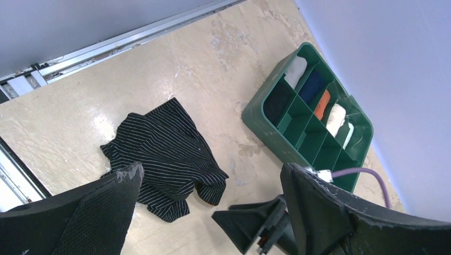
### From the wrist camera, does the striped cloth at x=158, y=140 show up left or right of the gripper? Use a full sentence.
In the photo, the striped cloth at x=158, y=140 is found to the left of the gripper.

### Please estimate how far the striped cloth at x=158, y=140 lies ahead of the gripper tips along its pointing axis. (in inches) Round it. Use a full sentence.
Projected onto the approach axis, the distance from the fingertips to the striped cloth at x=158, y=140 comes to 6 inches.

